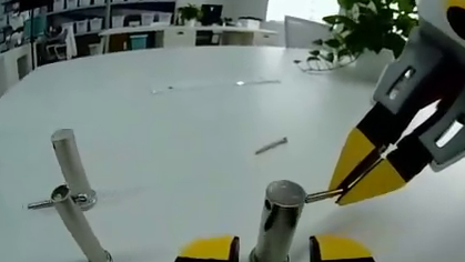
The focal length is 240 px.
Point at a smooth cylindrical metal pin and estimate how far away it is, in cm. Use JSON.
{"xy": [284, 200], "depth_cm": 10.4}
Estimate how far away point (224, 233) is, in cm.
15.5
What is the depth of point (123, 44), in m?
3.772
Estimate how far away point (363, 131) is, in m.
0.140
